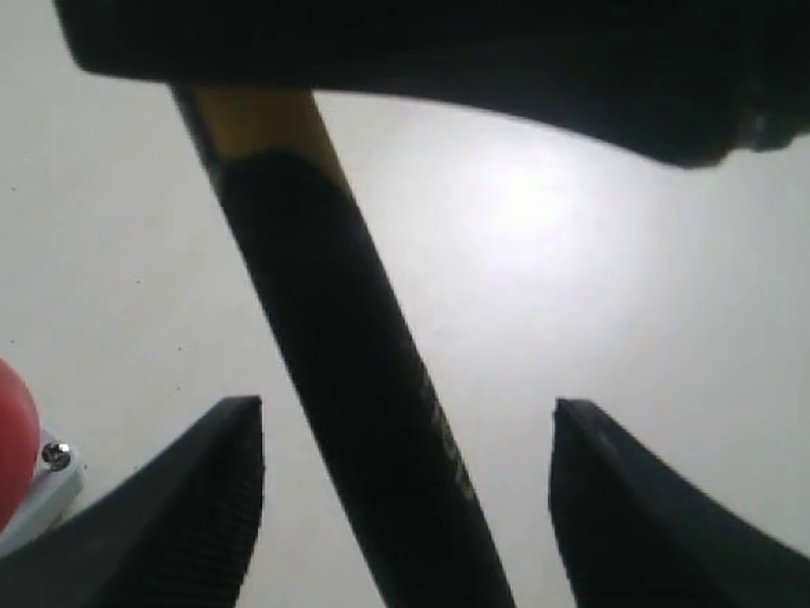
**Question:** In the left-right direction, how far is the black handle at 361,381 from the fingers?
**Answer:** left 0.8 cm

